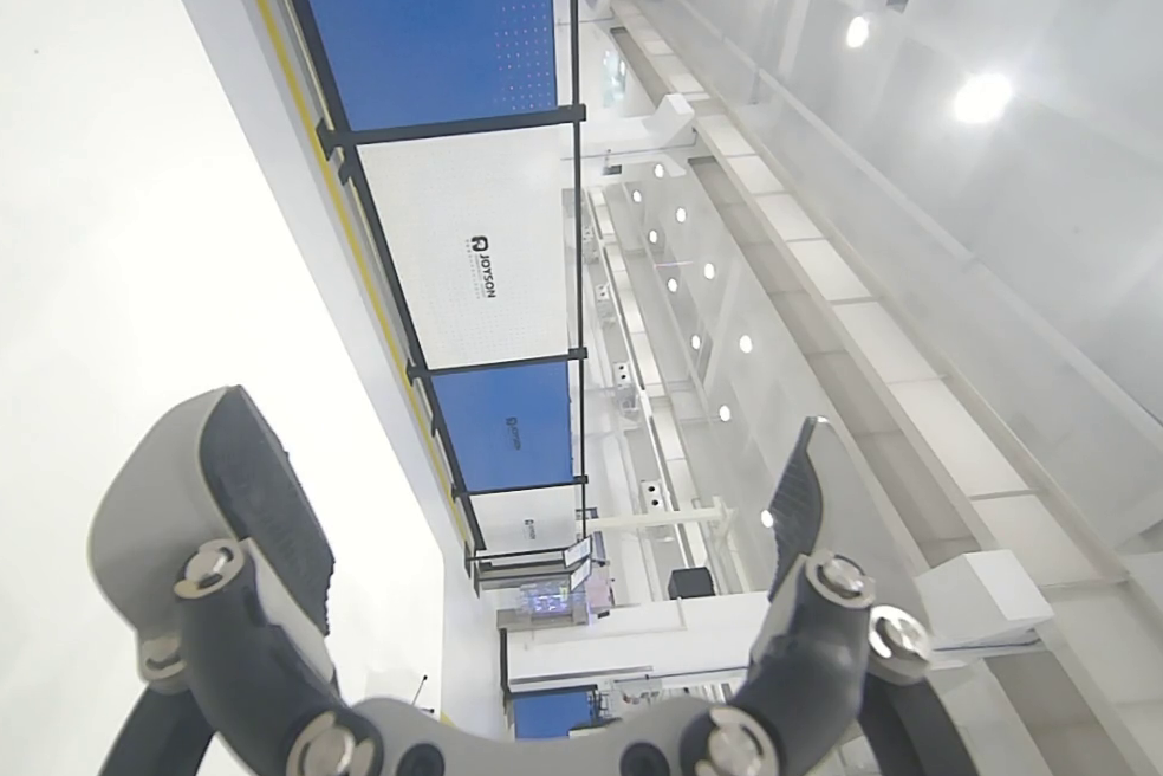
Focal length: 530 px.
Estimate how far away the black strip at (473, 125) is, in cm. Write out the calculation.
Physical size ~ 107.2 cm
Edge pixels: (332, 142), (586, 112)
Apparent size = sqrt((586 - 332)**2 + (142 - 112)**2) = 256 px
Distance = focal length * physical size / apparent size = 530 * 107.2 / 256 = 221.9 cm
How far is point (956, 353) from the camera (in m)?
3.83
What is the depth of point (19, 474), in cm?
21.2
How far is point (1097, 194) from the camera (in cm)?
275.7
